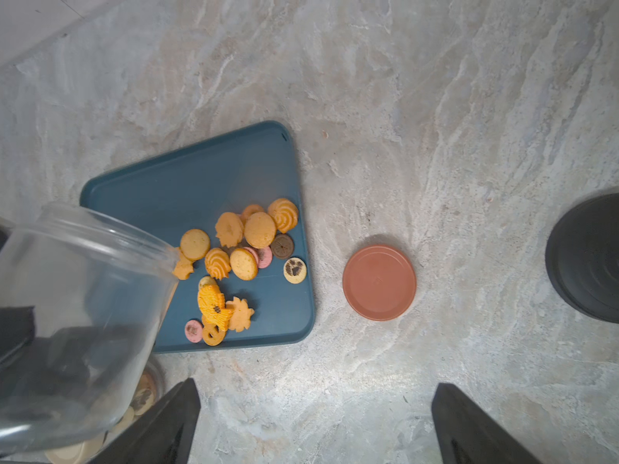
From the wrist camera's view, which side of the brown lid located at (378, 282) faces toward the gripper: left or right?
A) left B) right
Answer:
A
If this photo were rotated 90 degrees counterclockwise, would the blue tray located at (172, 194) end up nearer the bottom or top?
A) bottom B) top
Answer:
A
